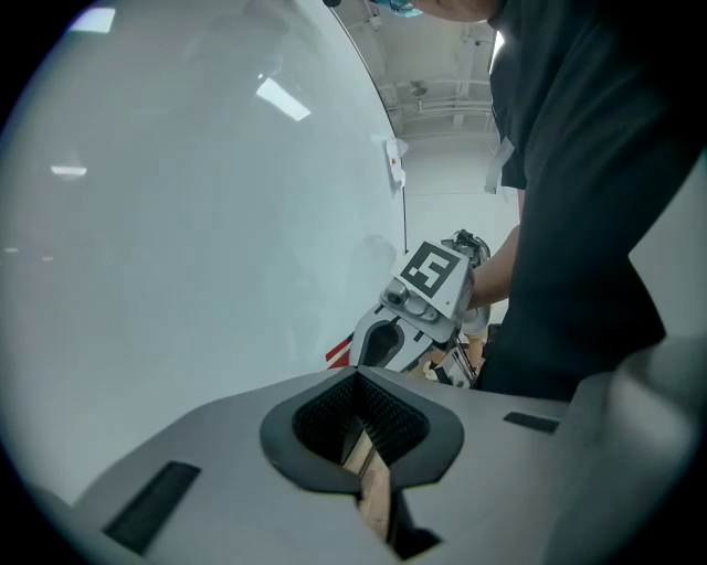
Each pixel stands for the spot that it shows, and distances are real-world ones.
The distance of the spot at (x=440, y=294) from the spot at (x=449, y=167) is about 102.8 in.
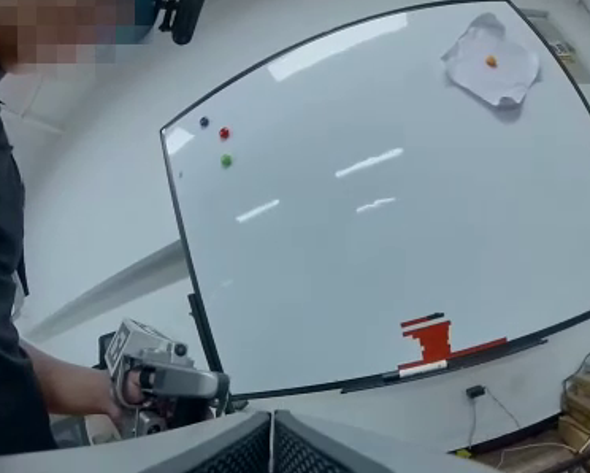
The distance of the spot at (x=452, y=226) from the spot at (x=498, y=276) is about 5.7 in.
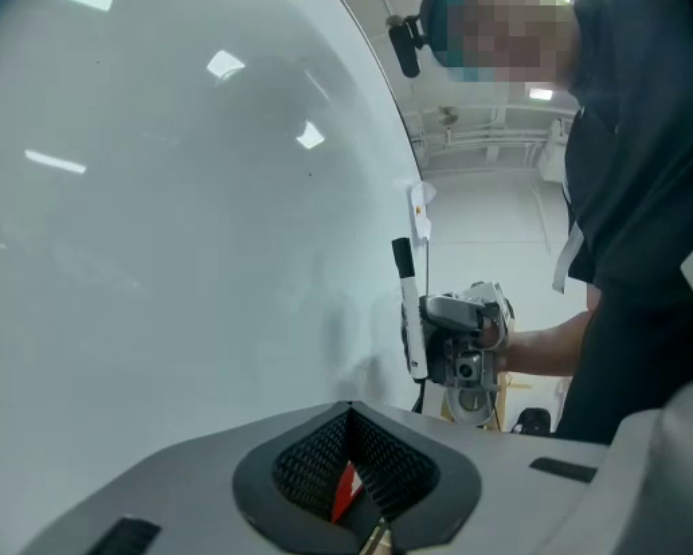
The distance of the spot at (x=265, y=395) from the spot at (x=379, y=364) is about 8.4 in.
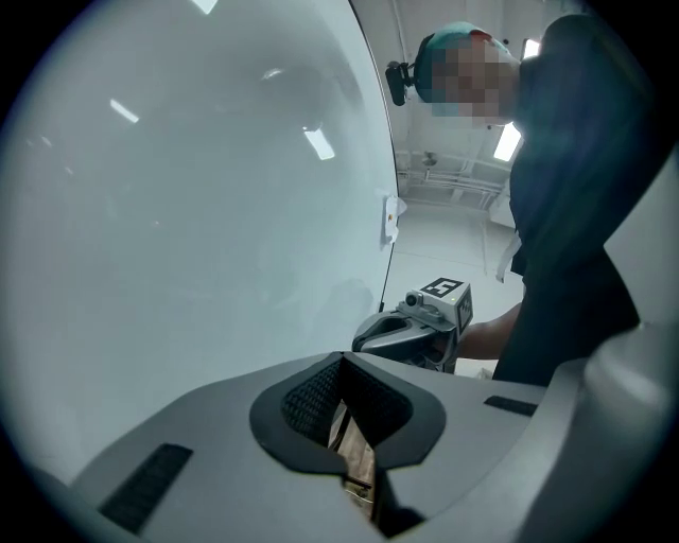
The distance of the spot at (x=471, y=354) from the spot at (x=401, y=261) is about 85.0 in.
